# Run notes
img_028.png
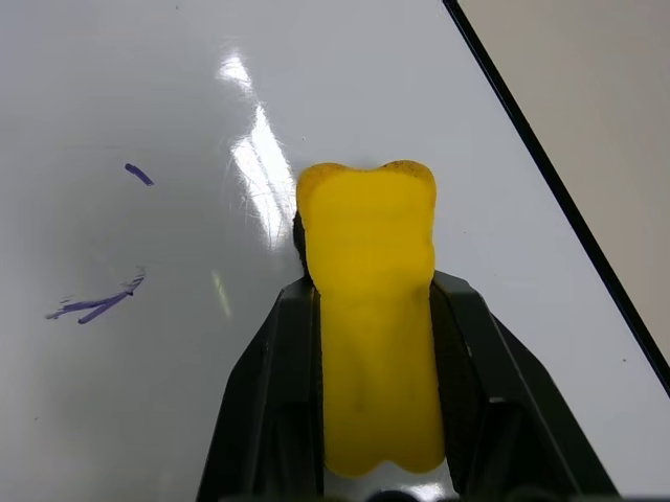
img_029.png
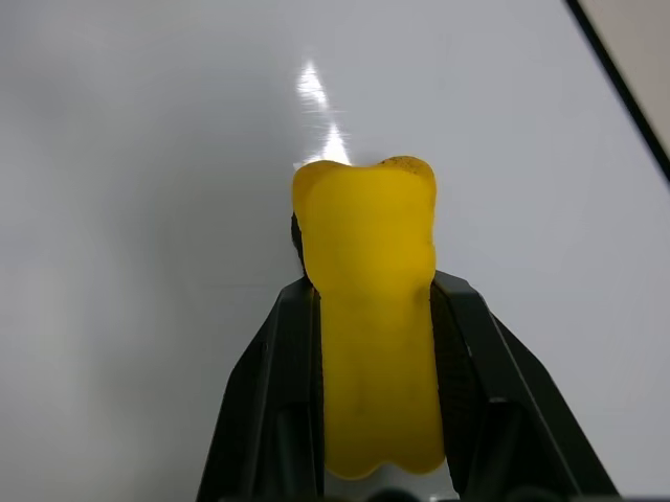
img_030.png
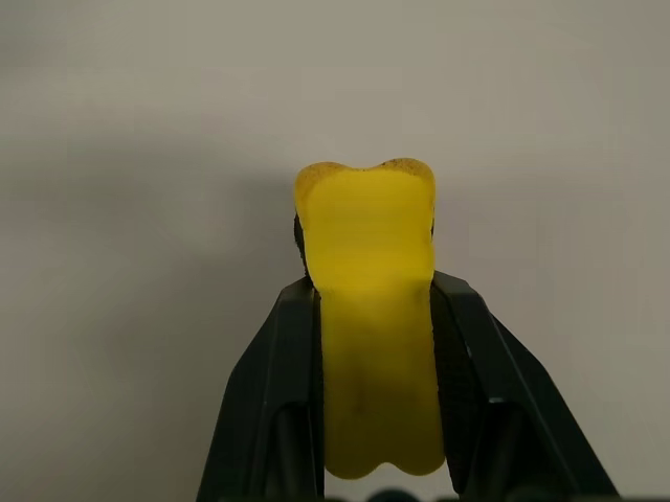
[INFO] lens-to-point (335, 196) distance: 3.5 inches
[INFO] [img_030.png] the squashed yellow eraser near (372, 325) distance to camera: 3.2 inches
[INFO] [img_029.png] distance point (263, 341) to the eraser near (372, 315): 0.8 inches
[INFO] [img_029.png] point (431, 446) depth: 3.0 inches
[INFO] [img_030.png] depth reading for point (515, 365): 2.6 inches
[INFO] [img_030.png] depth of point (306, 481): 2.6 inches
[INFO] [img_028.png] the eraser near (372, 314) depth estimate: 3.3 inches
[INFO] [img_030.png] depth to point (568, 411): 2.4 inches
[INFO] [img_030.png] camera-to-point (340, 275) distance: 3.3 inches
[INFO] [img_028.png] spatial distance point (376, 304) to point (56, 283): 3.4 inches
